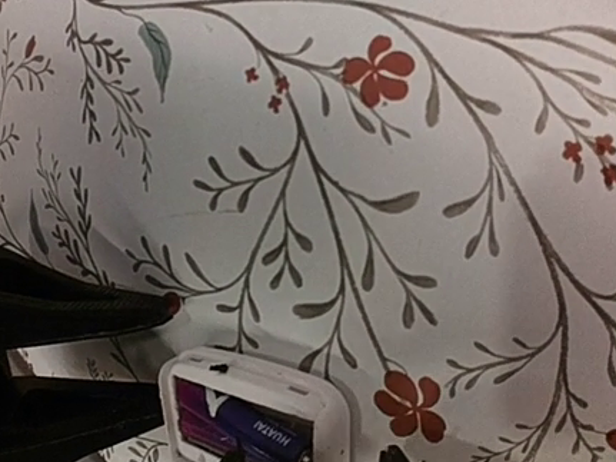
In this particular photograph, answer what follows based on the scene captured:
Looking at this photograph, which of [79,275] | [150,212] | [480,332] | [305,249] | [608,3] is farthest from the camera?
[79,275]

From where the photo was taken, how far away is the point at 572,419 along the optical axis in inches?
3.32

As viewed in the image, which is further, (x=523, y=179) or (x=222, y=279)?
(x=222, y=279)

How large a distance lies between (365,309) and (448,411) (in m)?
0.03

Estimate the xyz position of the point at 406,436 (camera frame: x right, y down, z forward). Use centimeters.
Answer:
(2.3, 4.8, 10.6)

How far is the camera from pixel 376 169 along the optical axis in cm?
10.1

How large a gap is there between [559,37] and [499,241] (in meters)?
0.04

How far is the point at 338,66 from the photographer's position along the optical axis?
4.03 inches

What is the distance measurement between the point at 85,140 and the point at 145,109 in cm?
3.6

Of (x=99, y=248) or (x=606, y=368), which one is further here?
(x=99, y=248)

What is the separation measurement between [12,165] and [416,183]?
0.19m

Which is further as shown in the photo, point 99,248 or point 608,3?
point 99,248

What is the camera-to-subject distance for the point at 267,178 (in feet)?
0.38

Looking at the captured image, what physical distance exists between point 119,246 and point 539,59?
135 millimetres

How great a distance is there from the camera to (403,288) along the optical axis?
10.2 centimetres

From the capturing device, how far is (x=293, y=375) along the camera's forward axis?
0.386ft

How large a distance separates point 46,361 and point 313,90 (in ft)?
0.60

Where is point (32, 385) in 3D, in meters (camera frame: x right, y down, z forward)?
(-0.099, 0.056, 0.151)

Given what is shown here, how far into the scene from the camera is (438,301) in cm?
9.8

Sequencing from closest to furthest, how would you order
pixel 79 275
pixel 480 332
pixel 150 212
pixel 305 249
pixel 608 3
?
pixel 608 3 < pixel 480 332 < pixel 305 249 < pixel 150 212 < pixel 79 275

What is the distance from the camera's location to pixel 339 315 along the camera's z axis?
0.365ft

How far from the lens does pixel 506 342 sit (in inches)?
3.57

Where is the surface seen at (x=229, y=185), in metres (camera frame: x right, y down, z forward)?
(-0.020, -0.012, 0.124)
